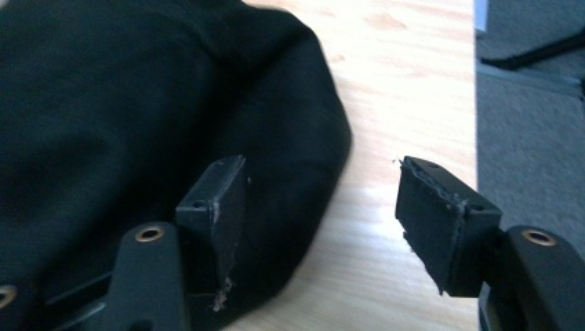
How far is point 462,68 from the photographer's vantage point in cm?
24.8

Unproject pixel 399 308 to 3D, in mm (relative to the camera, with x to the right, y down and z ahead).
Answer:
(57, 76, 158)

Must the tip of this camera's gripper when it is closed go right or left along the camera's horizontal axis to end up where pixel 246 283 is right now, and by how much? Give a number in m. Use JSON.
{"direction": "left", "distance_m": 0.031}

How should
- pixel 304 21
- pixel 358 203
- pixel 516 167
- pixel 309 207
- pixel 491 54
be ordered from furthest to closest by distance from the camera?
pixel 491 54 → pixel 516 167 → pixel 304 21 → pixel 358 203 → pixel 309 207

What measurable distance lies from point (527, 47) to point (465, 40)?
1283mm

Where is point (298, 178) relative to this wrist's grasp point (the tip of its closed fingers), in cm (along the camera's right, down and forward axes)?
(-0.5, 0.0, 4.0)

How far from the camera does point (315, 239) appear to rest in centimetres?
17.7

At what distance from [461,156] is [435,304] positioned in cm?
10.0

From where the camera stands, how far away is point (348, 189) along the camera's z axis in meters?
0.19

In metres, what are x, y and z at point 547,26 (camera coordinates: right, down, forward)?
(1.078, -0.585, 1.260)

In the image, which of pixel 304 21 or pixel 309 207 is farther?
pixel 304 21

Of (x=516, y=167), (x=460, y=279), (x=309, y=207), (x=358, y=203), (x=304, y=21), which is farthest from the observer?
(x=516, y=167)

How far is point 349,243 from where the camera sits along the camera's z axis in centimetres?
17.6

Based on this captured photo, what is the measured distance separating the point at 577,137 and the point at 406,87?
988 mm

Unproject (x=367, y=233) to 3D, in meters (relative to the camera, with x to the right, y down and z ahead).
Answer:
(0.045, 0.041, 0.179)

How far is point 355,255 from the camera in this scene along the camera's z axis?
0.17m

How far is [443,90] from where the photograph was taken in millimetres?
235

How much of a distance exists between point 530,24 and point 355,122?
5.063ft

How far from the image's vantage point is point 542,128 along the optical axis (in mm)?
895

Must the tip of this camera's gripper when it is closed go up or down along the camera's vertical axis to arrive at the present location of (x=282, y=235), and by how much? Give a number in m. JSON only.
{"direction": "down", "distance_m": 0.028}

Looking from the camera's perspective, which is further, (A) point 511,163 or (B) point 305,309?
(A) point 511,163

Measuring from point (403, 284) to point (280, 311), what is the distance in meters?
0.07

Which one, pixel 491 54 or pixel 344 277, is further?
pixel 491 54

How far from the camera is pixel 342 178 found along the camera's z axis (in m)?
0.20

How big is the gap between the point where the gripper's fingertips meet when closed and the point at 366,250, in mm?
82

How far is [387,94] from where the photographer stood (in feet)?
0.77

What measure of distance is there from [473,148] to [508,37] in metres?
1.38
